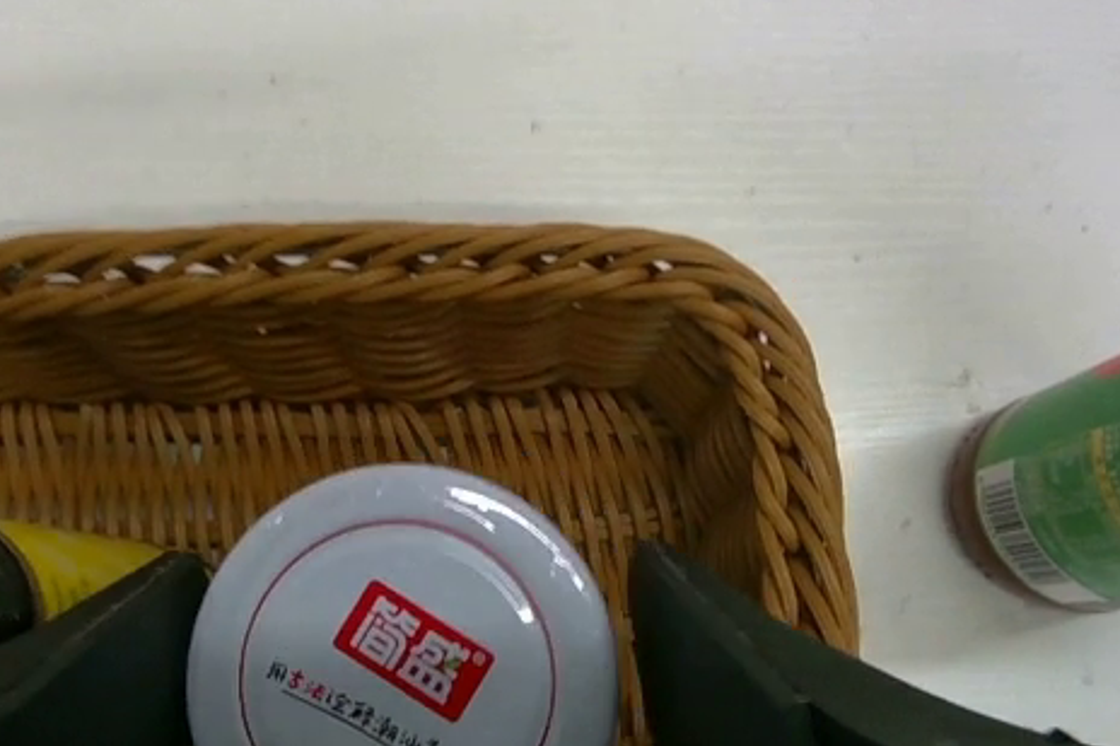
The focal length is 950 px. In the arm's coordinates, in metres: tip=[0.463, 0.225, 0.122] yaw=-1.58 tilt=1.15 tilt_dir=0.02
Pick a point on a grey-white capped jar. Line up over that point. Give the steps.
Grey-white capped jar: pixel (401, 691)
Going straight down, the gripper lands at: (416, 568)
Error right in the image ≈ -0.001 m
Error up in the image ≈ -0.019 m
Image right, in the arm's axes = (cos(yaw), sin(yaw)) = (cos(-1.58), sin(-1.58)) = (-0.009, -1.000)
Image up, in the arm's axes = (-sin(yaw), cos(yaw)) = (1.000, -0.009)
Move = error right · image right + error up · image up = -0.001 · (-0.009, -1.000) + (-0.019) · (1.000, -0.009) = (-0.019, 0.001) m
New position = tip + move = (0.463, 0.225) + (-0.019, 0.001) = (0.444, 0.226) m
Length of the move = √((-0.019)² + 0.001²) = 0.019 m
Lined up to begin with (within 0.02 m)? 0.019 < 0.02, so yes
